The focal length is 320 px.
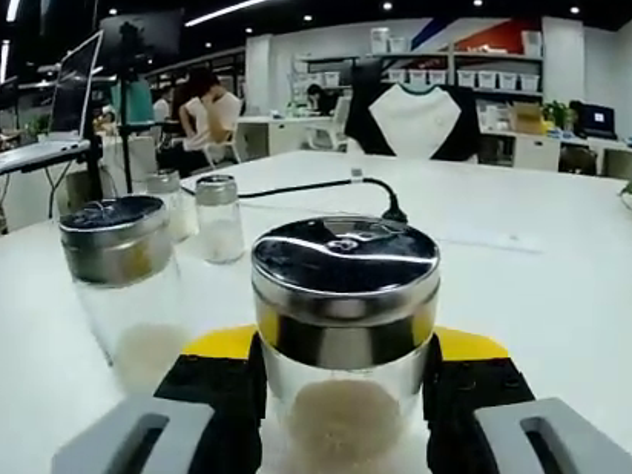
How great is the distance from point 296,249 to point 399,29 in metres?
5.696

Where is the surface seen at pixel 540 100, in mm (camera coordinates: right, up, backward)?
(3122, 1796, -3404)

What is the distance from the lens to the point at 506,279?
0.913ft

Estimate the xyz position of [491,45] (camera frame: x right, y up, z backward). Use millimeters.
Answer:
(2630, 2813, -3703)

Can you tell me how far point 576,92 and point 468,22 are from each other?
2020 millimetres

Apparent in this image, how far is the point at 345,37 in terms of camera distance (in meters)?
4.857

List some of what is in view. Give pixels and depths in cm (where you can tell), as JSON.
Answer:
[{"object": "white tabletop", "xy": [594, 309], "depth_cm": 20.5}, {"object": "seasoning bottle", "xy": [345, 347], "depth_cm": 7.6}, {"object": "black cable", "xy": [318, 186]}]

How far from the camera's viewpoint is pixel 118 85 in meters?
1.539

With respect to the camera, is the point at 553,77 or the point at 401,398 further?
the point at 553,77

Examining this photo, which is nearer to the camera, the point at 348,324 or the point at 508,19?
the point at 348,324

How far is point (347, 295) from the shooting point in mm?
72

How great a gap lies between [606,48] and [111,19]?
579.7cm

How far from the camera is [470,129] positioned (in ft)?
3.116

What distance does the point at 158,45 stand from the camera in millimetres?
1534

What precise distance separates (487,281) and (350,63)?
3844 millimetres

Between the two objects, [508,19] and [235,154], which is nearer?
[235,154]

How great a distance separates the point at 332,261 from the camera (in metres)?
0.086

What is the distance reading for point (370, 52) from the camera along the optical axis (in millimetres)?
4621
